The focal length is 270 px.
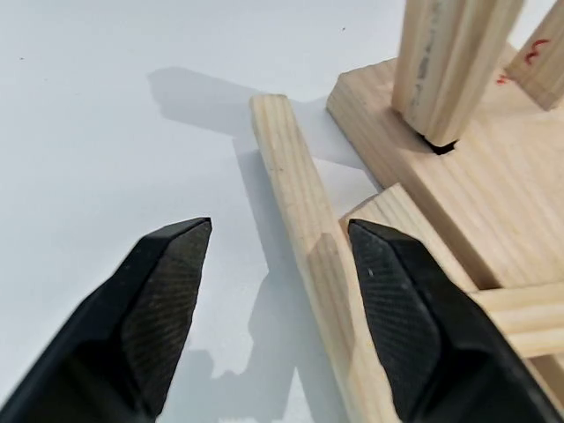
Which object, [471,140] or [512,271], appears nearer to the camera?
[512,271]

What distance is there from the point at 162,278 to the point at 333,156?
124 mm

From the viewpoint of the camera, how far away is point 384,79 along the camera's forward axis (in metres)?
0.153

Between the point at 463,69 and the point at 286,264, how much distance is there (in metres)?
0.108

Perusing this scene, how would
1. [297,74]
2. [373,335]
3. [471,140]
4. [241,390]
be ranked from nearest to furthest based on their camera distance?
1. [373,335]
2. [241,390]
3. [471,140]
4. [297,74]

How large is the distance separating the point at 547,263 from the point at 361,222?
0.094m

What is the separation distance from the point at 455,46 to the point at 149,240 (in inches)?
4.72

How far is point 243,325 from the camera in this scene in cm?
12.1

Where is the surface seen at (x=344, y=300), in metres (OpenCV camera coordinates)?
(0.026, 0.033, 0.107)

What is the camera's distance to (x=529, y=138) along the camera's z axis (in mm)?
145

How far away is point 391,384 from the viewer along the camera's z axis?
0.223ft

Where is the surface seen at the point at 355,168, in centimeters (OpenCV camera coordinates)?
(4.5, -3.0, 15.8)

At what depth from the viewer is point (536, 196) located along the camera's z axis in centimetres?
13.1

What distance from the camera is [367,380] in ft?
0.316

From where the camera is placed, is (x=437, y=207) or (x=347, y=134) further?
(x=347, y=134)

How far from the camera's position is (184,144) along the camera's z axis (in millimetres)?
153

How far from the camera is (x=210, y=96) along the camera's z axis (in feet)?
0.551

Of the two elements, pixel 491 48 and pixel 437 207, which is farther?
pixel 437 207

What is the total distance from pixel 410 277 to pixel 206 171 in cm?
11.9

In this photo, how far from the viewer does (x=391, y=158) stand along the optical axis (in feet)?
0.456

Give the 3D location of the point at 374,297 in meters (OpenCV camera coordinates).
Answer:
(0.027, 0.023, 0.078)

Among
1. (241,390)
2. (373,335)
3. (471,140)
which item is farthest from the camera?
(471,140)

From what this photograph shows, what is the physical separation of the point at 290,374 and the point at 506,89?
199 mm
